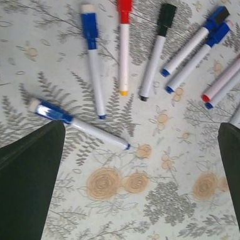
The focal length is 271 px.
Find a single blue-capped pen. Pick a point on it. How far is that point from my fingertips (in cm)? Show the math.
Where the fingertips would meet: at (142, 127), depth ≈ 14.9 cm
Single blue-capped pen: at (77, 123), depth ≈ 26.3 cm
Ahead = object depth - fingertip depth = 26.3 - 14.9 = 11.4 cm
Right of the fingertips ≈ -6.5 cm
Down from the fingertips ≈ 1.1 cm
Straight-line distance = √(ahead² + right² + down²) = √(11.4² + (-6.5)² + 1.1²) = 13.2 cm
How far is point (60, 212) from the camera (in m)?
0.285
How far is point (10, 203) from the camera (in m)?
0.089
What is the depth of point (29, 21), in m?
0.234
